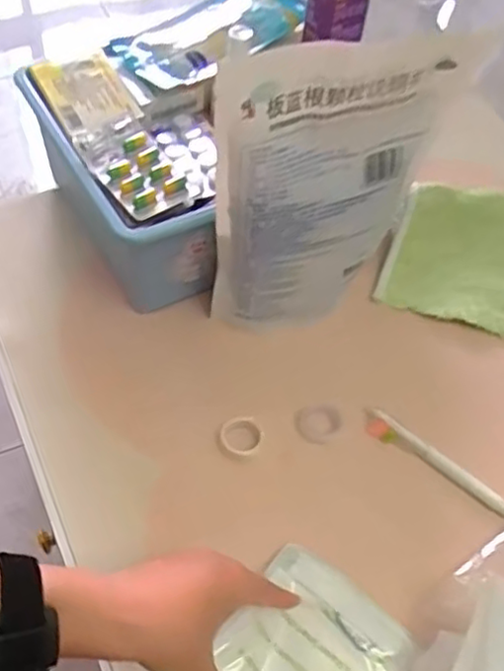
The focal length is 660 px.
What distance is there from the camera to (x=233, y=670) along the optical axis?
40.8 cm

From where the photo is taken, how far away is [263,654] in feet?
1.370

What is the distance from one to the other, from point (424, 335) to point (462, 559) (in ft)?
0.680

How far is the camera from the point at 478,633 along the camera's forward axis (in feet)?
1.275

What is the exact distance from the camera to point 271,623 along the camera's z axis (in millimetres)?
429

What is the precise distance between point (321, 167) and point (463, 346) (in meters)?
0.227

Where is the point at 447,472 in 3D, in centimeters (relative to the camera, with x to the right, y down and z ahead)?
(15.5, 11.0, 52.4)

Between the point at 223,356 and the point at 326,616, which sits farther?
the point at 223,356

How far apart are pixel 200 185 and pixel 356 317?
18.2 centimetres

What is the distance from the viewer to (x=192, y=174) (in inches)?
21.60

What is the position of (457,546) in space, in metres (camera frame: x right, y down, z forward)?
(0.154, 0.159, 0.488)

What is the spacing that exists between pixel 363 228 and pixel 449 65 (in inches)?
4.73

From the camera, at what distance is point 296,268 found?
535 millimetres

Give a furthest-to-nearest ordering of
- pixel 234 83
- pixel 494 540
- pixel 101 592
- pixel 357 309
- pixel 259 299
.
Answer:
pixel 357 309
pixel 259 299
pixel 494 540
pixel 234 83
pixel 101 592

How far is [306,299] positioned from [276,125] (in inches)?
6.37

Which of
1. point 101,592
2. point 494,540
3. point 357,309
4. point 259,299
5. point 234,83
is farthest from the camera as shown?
point 357,309

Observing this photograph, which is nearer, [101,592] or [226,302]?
[101,592]

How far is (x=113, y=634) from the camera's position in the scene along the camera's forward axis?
0.311 metres

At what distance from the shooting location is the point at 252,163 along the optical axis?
1.487 feet

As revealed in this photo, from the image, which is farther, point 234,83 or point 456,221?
point 456,221

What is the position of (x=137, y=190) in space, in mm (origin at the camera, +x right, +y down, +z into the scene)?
(-88, -109, 519)

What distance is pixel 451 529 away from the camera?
49.8cm

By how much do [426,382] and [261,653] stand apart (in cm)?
27.8
